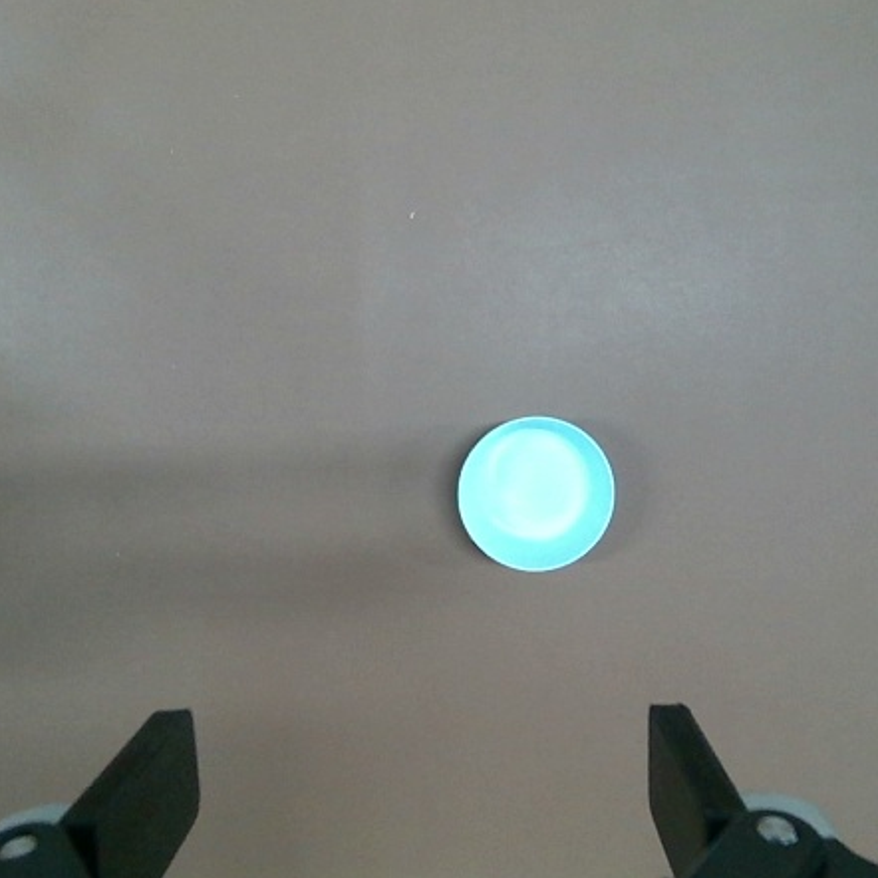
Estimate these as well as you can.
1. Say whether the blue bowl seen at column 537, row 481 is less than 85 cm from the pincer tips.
yes
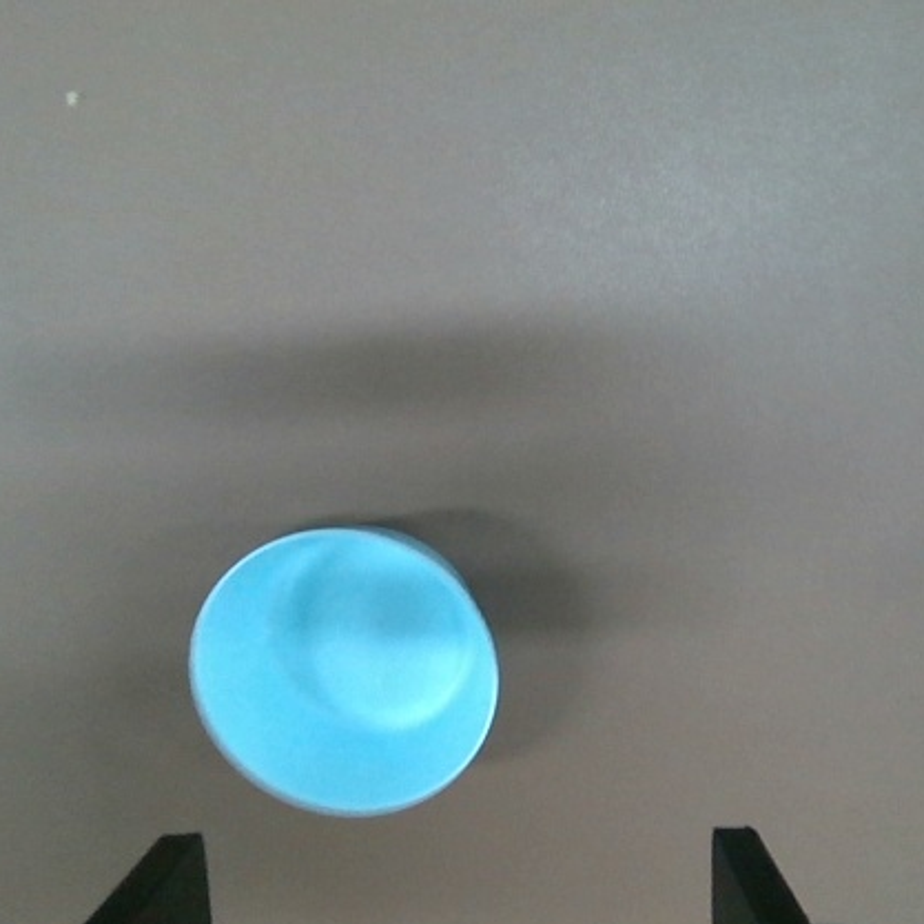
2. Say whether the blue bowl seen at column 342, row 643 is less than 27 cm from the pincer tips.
yes
